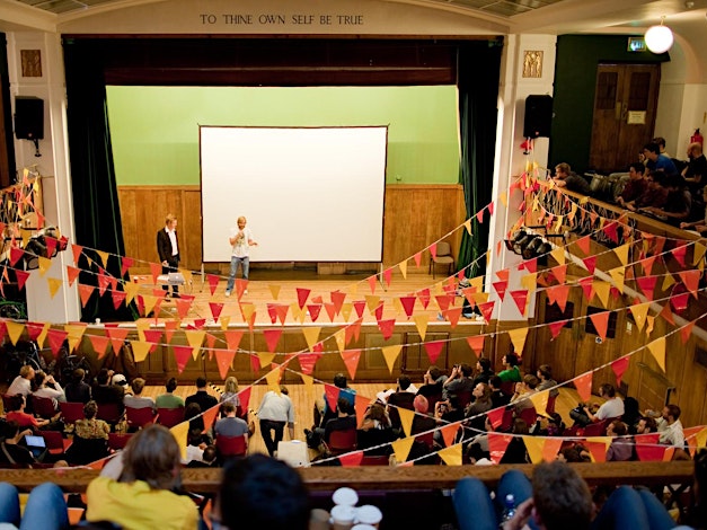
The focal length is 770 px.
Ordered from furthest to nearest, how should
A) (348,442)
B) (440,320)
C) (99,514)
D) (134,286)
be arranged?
(440,320)
(134,286)
(348,442)
(99,514)

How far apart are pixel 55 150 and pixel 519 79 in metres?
6.50

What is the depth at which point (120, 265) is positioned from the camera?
452 inches

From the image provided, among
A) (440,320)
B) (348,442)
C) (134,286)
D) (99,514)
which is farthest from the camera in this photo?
(440,320)

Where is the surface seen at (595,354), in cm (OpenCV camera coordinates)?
(328, 122, 1077)

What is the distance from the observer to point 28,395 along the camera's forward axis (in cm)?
819

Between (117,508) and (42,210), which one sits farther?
(42,210)

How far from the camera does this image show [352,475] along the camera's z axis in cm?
262

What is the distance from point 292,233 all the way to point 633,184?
5940 mm

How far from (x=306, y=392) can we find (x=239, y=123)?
5.15 meters

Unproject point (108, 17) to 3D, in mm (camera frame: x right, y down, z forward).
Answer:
(-3267, -3309, 10110)

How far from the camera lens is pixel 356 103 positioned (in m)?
13.6

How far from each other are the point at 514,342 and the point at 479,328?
501 cm

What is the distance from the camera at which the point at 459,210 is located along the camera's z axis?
13923mm

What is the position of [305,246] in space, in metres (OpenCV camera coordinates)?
(-0.83, -0.32, 13.16)

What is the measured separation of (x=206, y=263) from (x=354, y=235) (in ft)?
8.49

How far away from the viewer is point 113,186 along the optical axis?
11.3 meters

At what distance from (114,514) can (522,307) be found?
19.8 ft

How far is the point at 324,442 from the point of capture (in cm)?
771

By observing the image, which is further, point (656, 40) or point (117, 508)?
point (656, 40)

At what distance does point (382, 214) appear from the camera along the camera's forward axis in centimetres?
1308

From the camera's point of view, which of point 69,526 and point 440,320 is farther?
point 440,320

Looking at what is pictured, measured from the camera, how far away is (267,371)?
36.2ft
